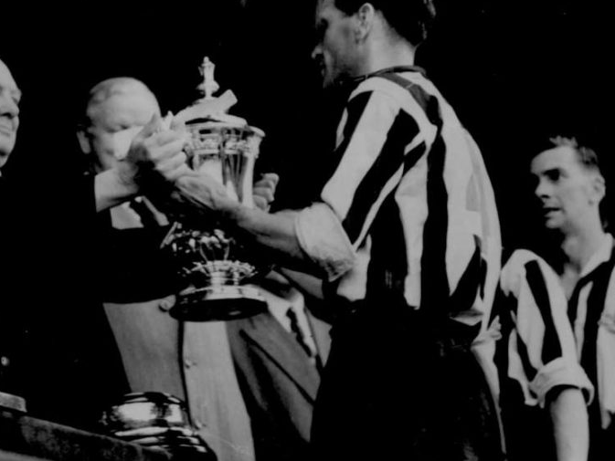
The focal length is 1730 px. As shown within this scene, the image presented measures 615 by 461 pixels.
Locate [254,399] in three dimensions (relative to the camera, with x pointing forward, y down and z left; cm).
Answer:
(675, 66, 21)

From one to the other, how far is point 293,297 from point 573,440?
5.50ft

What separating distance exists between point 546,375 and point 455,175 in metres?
1.07

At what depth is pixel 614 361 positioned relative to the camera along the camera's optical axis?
801 centimetres

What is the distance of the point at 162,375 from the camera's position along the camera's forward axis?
6466mm

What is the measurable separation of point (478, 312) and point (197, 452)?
1.86 metres

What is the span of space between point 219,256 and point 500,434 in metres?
1.67

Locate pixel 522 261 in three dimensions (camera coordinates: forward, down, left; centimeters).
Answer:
(786, 14, -98)

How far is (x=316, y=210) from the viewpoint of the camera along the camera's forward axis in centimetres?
696

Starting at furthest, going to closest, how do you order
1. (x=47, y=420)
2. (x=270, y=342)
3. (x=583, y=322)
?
(x=583, y=322), (x=270, y=342), (x=47, y=420)

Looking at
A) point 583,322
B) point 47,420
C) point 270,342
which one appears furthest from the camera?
point 583,322

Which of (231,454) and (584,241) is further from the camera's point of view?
(584,241)

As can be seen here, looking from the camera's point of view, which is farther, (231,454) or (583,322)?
(583,322)

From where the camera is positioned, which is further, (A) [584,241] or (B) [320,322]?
(A) [584,241]

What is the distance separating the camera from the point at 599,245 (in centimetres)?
822

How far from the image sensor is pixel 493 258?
7606mm

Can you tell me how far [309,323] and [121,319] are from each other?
855mm

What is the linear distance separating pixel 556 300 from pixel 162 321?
223 cm

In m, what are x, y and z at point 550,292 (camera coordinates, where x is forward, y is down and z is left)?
(7.97, 0.29, -1.12)

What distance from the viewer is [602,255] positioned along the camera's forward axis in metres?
8.20

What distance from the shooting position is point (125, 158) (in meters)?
6.51

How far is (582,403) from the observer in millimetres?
7895

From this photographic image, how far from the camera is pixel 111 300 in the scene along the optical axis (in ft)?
21.1
